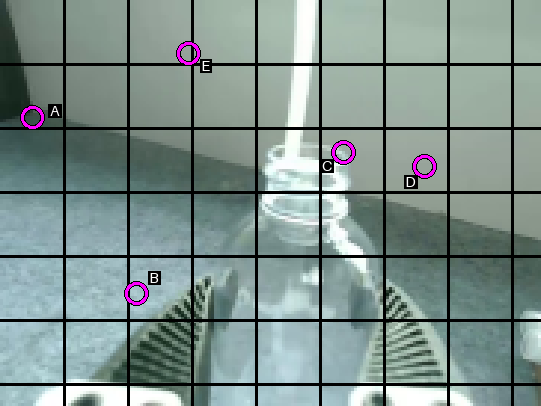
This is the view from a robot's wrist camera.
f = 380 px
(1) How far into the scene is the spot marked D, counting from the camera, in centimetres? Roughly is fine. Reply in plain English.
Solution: 45 centimetres.
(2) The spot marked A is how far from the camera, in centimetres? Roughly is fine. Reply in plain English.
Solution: Roughly 67 centimetres from the viewpoint.
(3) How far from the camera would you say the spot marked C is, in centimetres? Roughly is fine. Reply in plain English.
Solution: Somewhere near 48 centimetres.
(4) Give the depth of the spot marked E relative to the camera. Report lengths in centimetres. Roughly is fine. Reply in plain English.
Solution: 51 centimetres or so.
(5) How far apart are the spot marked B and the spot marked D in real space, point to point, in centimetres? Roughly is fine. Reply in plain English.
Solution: Roughly 34 centimetres.
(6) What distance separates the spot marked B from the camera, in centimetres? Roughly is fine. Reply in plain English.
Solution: Approximately 31 centimetres.
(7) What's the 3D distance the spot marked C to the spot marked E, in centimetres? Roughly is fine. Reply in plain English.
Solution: It's about 24 centimetres.
